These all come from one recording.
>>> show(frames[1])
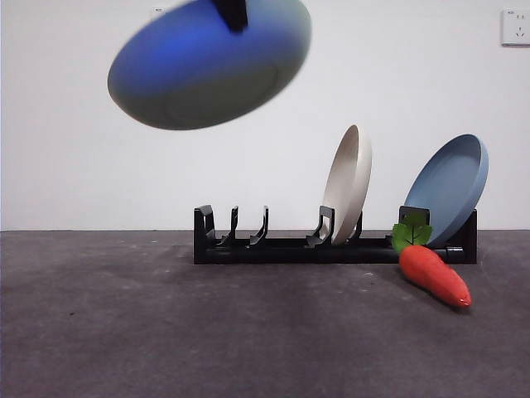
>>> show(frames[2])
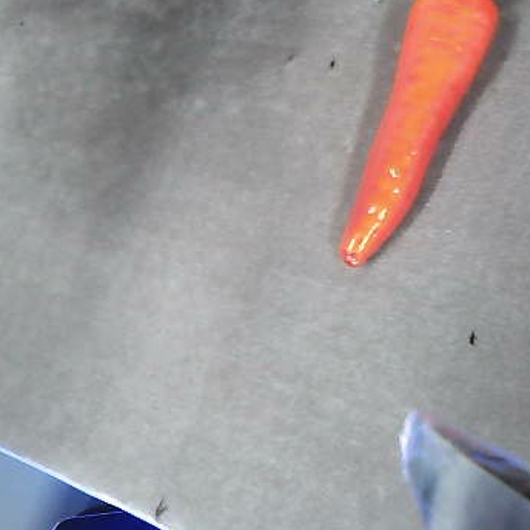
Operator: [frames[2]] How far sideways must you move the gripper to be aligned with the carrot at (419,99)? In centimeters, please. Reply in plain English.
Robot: Centering the tool tip on the carrot at (419,99) calls for a sideways translation of 11.4 cm right.
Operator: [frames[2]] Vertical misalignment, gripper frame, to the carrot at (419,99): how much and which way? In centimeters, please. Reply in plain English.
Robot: The vertical component of the carrot at (419,99)'s offset from the gripper axis, in the wrist image, is 4.2 cm up.
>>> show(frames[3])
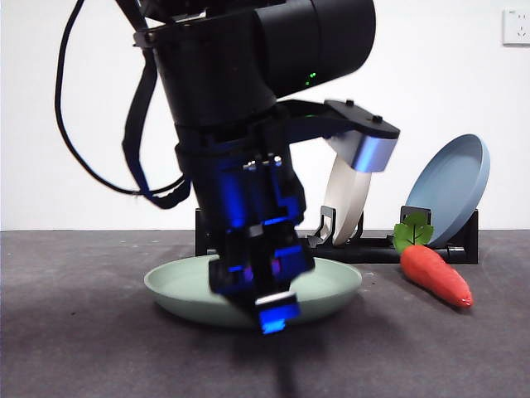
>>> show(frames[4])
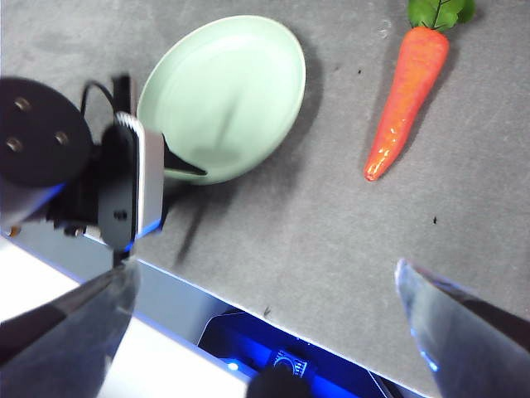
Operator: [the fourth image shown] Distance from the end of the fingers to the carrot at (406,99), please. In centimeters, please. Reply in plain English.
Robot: The carrot at (406,99) is located 24.1 cm from the end effector's fingertips.
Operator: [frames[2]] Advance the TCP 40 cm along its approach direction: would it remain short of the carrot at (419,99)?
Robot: nope
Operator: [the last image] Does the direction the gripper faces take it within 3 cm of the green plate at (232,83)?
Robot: nope
